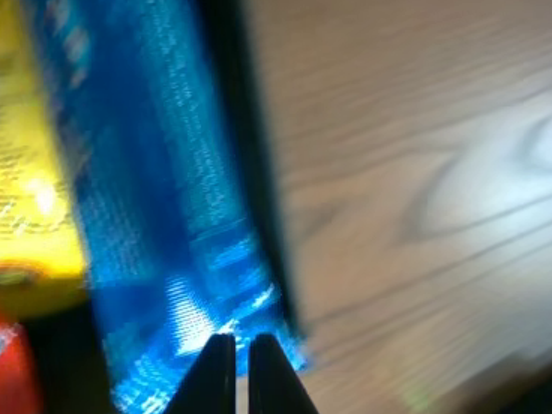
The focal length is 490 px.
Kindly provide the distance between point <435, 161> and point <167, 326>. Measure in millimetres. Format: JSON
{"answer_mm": 201}
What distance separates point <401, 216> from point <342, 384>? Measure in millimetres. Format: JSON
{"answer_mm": 104}
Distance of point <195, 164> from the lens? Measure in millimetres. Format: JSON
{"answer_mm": 117}
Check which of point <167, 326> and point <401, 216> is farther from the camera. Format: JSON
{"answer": "point <401, 216>"}
